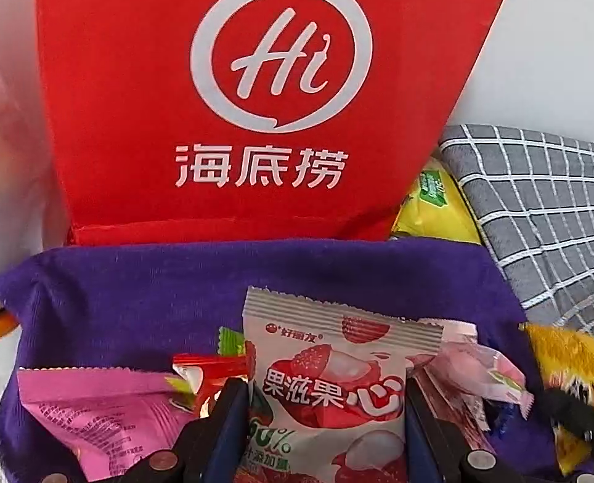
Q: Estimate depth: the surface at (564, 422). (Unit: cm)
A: 14.1
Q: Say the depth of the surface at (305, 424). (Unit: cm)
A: 9.6
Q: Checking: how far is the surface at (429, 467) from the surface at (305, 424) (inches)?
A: 1.5
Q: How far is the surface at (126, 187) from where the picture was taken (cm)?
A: 19.3
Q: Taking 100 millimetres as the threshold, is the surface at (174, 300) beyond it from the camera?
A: yes
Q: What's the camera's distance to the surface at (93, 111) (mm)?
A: 154
